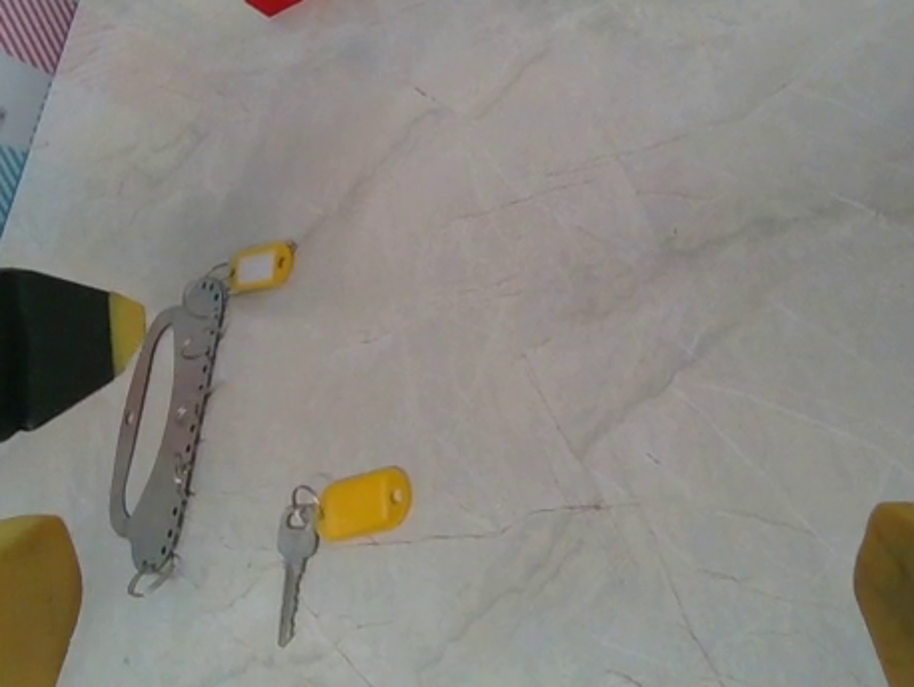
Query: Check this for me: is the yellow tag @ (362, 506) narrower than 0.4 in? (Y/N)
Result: N
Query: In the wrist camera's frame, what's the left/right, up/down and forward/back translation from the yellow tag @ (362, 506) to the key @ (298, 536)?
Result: 1.1 in to the left; 0.8 in down; 0.8 in forward
